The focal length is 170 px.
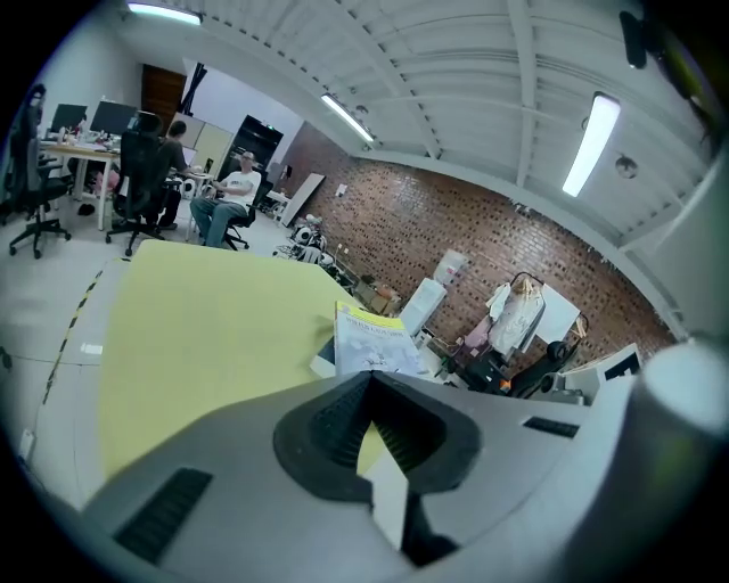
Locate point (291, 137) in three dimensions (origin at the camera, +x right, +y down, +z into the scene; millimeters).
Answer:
(-3078, -6259, 5348)

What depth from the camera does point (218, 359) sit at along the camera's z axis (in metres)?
0.19

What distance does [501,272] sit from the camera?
6.324ft

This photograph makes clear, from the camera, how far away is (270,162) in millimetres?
5576

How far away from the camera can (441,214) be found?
2.44 meters

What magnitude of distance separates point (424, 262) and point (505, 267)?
1138 mm

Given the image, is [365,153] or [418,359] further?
[365,153]

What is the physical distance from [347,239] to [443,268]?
6.748 feet

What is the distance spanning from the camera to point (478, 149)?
6.252 feet

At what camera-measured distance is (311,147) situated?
4.82m

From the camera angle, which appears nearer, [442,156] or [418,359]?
[418,359]

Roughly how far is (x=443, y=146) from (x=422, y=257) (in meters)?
2.06

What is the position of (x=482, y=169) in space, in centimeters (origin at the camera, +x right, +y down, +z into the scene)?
(183.8, -192.2, 210.0)

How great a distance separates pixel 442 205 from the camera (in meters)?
2.44

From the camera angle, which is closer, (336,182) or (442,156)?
(442,156)

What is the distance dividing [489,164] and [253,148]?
304.58 inches

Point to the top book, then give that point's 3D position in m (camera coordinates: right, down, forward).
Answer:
(370, 339), at (0.009, 0.104, 0.348)

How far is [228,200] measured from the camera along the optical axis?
1.48 meters
